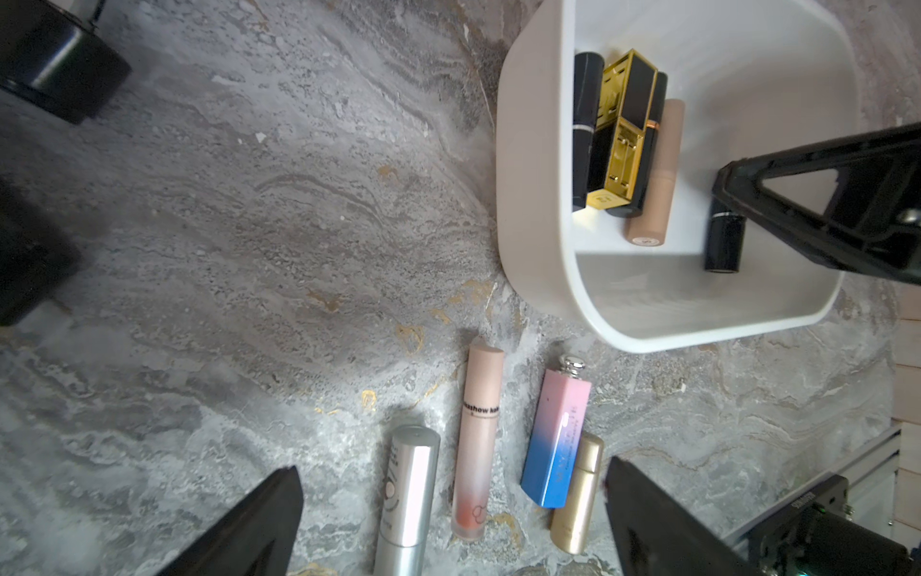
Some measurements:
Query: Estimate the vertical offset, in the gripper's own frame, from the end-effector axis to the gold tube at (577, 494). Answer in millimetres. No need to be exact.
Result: down by 99mm
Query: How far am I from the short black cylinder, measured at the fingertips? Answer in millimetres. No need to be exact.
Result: 258mm
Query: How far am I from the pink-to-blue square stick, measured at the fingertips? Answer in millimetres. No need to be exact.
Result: 105mm
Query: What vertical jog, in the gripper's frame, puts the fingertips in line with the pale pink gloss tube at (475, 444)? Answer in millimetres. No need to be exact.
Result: down by 48mm
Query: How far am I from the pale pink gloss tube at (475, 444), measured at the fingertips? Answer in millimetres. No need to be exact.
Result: 71mm
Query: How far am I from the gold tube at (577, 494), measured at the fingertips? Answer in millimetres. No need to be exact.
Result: 137mm
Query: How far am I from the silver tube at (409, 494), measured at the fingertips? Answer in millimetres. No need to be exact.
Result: 60mm
